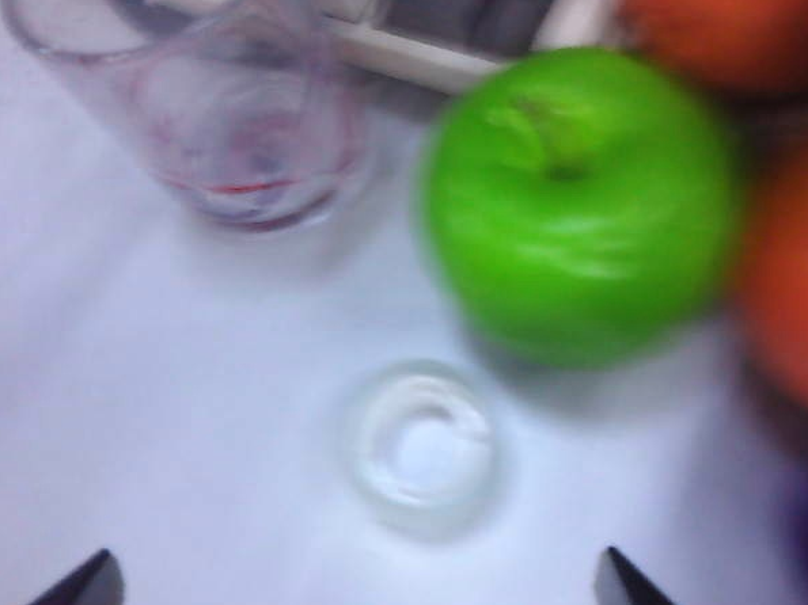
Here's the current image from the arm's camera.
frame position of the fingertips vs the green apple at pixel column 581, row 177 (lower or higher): lower
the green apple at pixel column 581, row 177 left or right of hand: right
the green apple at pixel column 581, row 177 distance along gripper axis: 0.07 m
